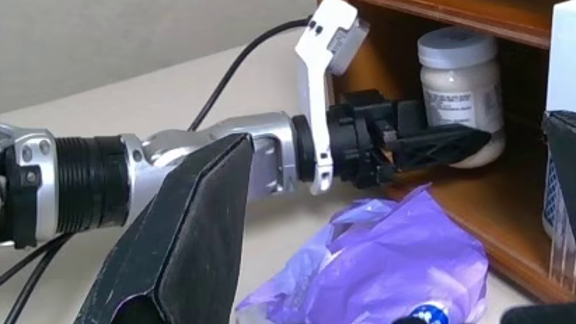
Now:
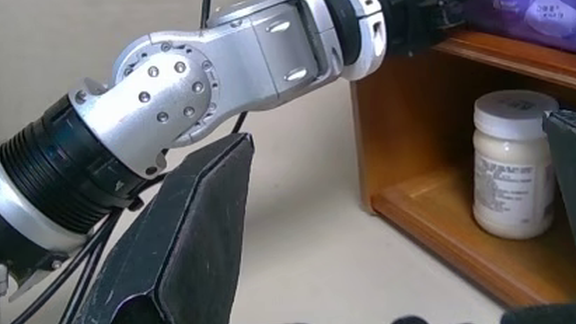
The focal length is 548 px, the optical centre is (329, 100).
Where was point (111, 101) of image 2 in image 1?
moved
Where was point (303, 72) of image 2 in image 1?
moved
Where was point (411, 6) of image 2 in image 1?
moved
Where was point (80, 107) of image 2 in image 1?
moved
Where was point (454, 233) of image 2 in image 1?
hidden
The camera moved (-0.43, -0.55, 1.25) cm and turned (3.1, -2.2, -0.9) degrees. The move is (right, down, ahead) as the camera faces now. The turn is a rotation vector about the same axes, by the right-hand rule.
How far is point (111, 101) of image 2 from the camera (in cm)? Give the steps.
Match in image 1: it moved, so can't triangulate
Estimated depth ~ 24.8 cm
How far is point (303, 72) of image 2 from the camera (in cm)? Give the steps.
Match in image 1: it moved, so can't triangulate
Estimated depth ~ 28.2 cm
